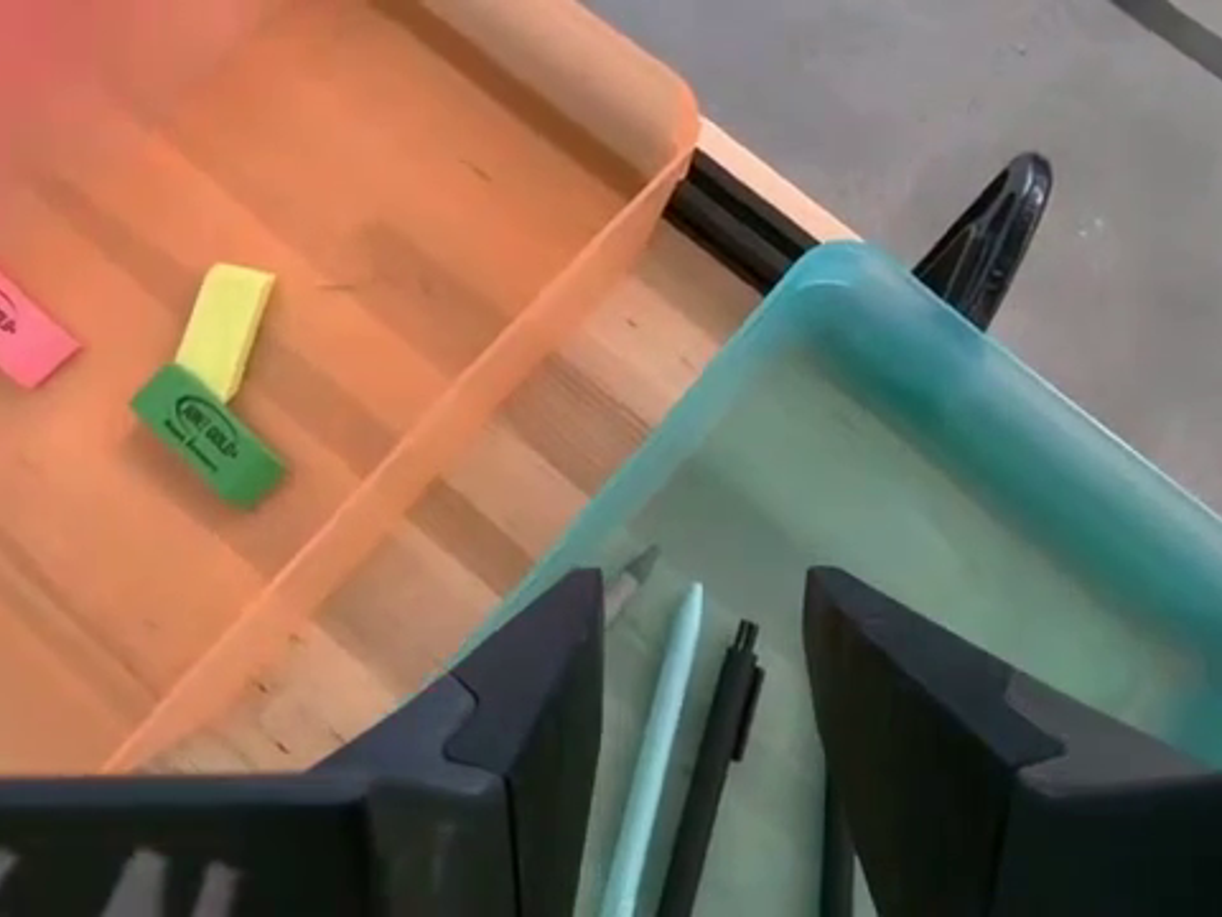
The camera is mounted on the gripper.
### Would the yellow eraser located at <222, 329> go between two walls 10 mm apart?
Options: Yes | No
No

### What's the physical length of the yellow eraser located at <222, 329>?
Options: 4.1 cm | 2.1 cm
4.1 cm

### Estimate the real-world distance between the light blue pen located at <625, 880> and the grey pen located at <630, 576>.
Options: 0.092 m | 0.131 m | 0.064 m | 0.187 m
0.092 m

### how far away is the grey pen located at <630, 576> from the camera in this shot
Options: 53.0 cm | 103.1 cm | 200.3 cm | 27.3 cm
27.3 cm

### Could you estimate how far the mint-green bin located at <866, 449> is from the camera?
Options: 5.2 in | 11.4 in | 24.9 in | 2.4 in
11.4 in

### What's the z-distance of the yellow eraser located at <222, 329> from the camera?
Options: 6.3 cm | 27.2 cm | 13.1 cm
27.2 cm

